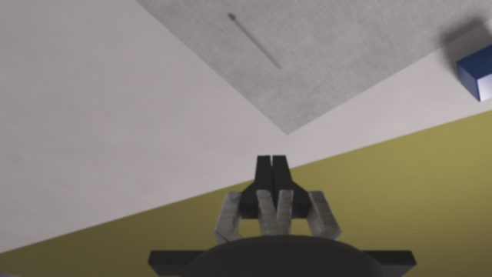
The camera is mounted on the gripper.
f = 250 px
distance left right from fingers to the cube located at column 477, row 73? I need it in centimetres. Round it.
Approximately 20 centimetres right.
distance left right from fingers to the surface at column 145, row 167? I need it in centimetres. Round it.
Approximately 17 centimetres left.
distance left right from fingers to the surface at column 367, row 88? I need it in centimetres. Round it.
Approximately 12 centimetres right.
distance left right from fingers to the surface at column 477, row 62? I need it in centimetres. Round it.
Approximately 20 centimetres right.
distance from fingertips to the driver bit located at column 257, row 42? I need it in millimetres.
It measures 136 millimetres.
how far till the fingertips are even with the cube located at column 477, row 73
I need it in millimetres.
113 millimetres or so.
